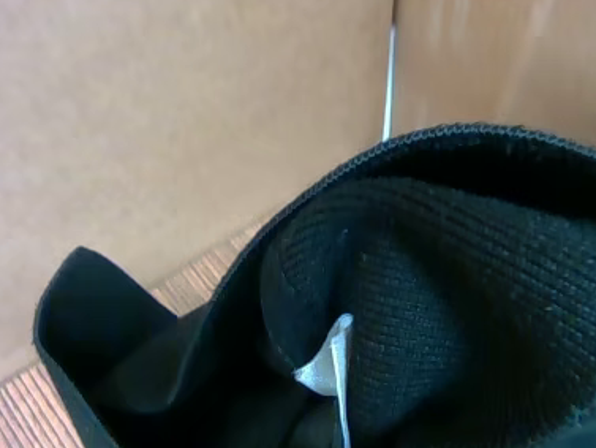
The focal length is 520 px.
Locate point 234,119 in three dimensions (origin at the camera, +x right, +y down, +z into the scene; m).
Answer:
(-0.036, -0.063, 0.318)

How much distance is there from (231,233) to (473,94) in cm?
21.4

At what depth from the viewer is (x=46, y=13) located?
211 mm

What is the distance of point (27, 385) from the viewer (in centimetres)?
36.1

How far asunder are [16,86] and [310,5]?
150 mm

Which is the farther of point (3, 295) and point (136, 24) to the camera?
point (3, 295)

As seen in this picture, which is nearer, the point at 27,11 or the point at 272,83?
the point at 27,11

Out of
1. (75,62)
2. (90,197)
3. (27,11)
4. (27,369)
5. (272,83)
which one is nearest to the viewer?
(27,11)

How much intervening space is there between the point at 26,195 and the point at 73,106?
0.05 meters

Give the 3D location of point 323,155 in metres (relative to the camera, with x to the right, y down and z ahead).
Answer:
(0.022, -0.055, 0.417)

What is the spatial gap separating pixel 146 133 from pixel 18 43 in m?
0.08

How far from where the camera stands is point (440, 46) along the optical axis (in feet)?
0.97

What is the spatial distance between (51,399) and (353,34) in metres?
0.30

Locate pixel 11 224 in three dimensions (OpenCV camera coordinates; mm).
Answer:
(-137, 0, 273)

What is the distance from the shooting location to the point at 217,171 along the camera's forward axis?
344 millimetres

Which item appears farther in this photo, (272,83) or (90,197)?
(272,83)

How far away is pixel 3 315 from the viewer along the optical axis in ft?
1.04

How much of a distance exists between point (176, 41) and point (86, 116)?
54 millimetres

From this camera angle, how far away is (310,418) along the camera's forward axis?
0.08 meters

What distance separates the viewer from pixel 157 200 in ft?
1.07

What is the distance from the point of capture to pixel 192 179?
0.33m

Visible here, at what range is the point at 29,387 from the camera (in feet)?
1.18

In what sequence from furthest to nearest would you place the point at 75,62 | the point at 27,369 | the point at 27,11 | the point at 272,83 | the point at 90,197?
the point at 27,369, the point at 272,83, the point at 90,197, the point at 75,62, the point at 27,11
